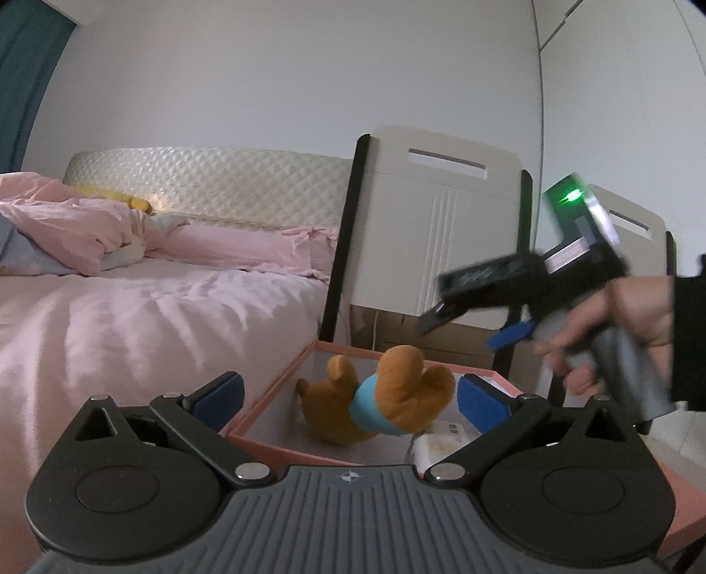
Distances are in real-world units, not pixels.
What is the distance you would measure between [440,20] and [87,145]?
2238 millimetres

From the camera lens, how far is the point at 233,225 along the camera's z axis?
1.31 meters

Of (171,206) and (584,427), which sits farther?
(171,206)

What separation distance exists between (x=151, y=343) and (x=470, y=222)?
51.4 centimetres

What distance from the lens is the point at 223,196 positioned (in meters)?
1.32

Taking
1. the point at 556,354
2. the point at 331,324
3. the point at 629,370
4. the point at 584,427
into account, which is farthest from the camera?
the point at 331,324

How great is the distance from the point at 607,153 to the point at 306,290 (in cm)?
110.8

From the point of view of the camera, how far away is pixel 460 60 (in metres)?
1.35

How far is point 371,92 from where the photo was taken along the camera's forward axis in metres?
1.39

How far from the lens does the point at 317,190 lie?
4.292ft

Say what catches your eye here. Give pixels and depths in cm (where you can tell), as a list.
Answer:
- pink box (282, 384): 32.0 cm
- white packet (437, 440): 29.2 cm
- blue shirt (366, 408)

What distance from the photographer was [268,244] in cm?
101.6

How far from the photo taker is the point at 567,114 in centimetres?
110.3

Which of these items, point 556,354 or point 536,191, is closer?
point 556,354

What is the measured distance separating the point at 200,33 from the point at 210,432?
2.23 metres

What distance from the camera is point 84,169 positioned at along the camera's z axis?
136.5 centimetres

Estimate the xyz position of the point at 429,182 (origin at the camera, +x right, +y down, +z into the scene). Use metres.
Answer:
(0.135, -0.184, 0.557)

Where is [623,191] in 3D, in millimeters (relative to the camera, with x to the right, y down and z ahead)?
(854, -308, 753)
